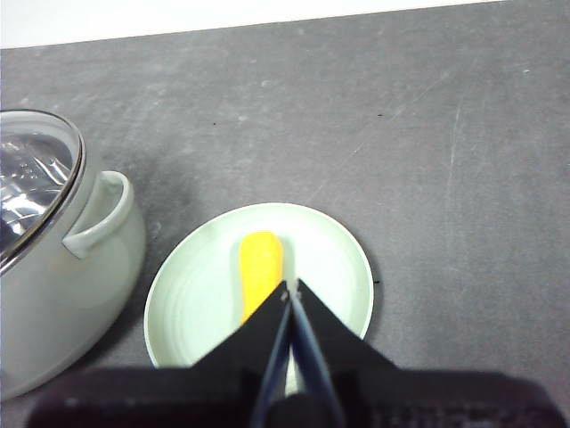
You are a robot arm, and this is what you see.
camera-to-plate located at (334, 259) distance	376 millimeters
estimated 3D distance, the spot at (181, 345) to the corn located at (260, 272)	93 millimeters
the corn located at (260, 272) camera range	342 millimeters
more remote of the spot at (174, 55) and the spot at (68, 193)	the spot at (174, 55)
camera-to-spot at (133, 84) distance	664 millimeters
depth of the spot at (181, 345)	346 millimeters
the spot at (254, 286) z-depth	335 millimeters
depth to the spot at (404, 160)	455 millimeters
